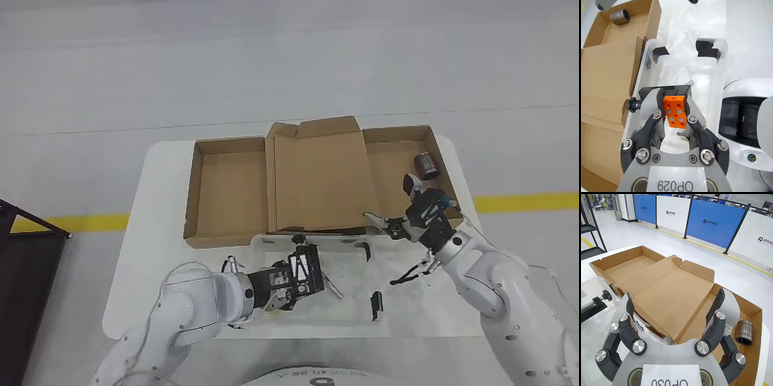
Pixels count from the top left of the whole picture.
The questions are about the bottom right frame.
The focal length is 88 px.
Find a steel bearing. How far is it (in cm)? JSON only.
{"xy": [744, 332], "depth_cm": 27.2}
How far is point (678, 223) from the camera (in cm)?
274.6
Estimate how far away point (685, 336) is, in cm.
29.2
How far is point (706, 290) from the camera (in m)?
0.359
